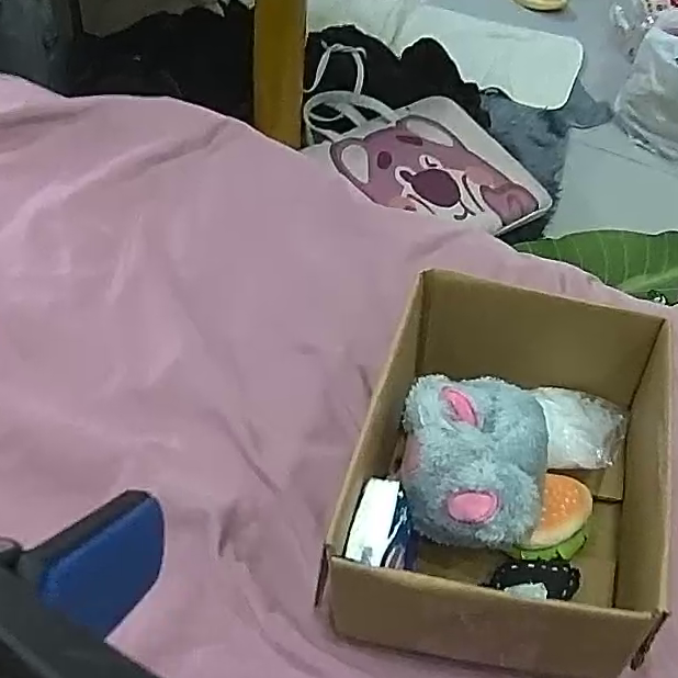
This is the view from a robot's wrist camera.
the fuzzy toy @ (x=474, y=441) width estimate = 2.7 inches.
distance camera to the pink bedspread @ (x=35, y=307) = 20.3 inches.
